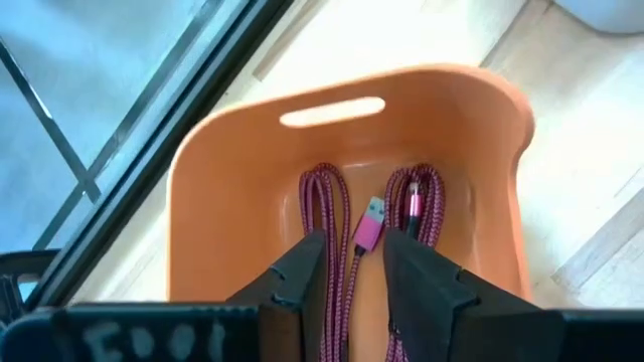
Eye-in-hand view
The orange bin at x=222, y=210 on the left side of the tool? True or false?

true

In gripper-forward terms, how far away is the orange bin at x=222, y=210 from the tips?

Approx. 6.3 cm.

